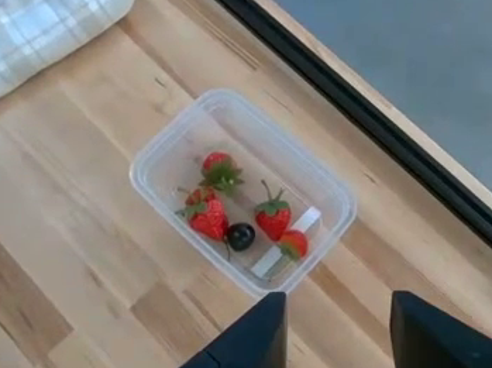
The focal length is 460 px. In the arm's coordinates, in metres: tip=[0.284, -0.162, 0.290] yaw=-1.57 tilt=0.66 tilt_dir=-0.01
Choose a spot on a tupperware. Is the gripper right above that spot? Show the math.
Tupperware: at (243, 189)
Spot straight below the gripper: (306, 358)
Error right in the picture ≈ -0.061 m
Error up in the picture ≈ 0.156 m
Picture right, in the arm's axes = (cos(yaw), sin(yaw)) = (cos(-1.57), sin(-1.57)) = (0.001, -1.000)
Picture up, in the arm's axes = (-sin(yaw), cos(yaw)) = (1.000, 0.001)
Move = error right × picture right + error up × picture up = -0.061 × (0.001, -1.000) + 0.156 × (1.000, 0.001) = (0.156, 0.061) m
New position = tip + move = (0.284, -0.162) + (0.156, 0.061) = (0.440, -0.101) m
Distance to move = √(0.156² + 0.061²) = 0.168 m
Lined up (within 0.02 m)? 0.168 ≥ 0.02, so no
